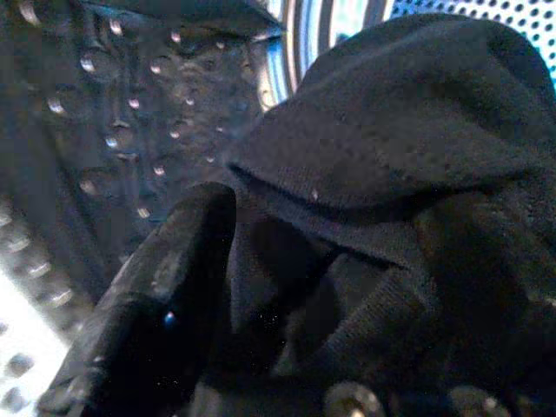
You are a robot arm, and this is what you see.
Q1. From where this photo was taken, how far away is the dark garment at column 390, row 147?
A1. 8.0 centimetres or so.

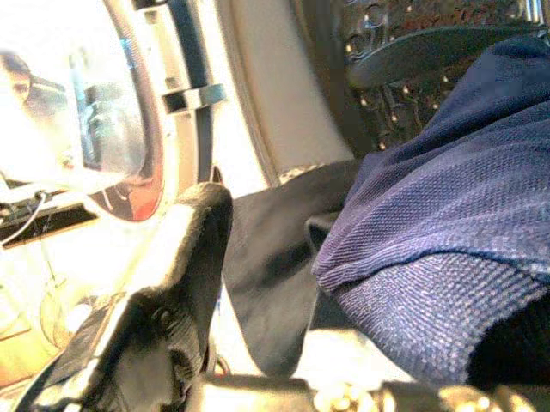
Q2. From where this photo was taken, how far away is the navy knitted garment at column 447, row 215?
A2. 7.3 centimetres or so.

